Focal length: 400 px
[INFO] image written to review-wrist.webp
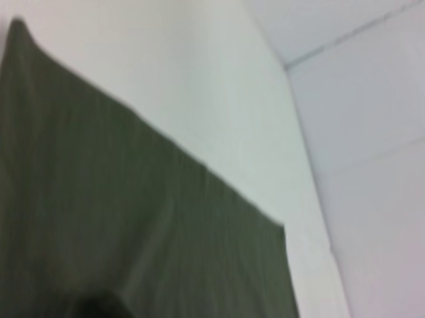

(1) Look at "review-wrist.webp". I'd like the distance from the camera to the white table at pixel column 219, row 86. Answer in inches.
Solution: 27.9
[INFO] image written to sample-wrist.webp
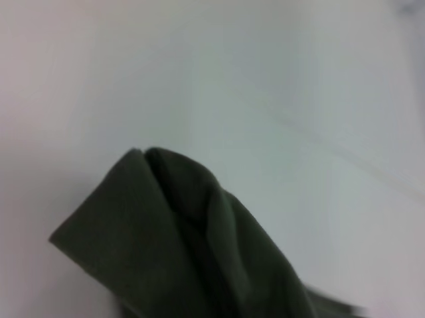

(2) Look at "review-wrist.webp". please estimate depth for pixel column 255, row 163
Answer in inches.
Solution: 28.0
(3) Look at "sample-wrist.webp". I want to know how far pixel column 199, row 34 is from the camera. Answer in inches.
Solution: 18.2
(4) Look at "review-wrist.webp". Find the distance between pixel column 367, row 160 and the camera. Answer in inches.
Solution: 39.7
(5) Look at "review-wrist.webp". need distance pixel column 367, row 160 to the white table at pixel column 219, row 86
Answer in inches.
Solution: 19.6
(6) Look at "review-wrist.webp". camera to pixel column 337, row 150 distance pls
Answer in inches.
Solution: 41.8
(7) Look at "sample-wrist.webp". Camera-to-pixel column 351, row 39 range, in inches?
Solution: 32.6
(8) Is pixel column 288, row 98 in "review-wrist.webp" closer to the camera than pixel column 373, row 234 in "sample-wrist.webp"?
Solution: Nope.
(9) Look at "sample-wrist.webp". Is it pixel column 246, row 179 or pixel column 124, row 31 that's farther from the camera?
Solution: pixel column 246, row 179
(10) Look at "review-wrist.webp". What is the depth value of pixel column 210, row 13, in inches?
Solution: 32.1
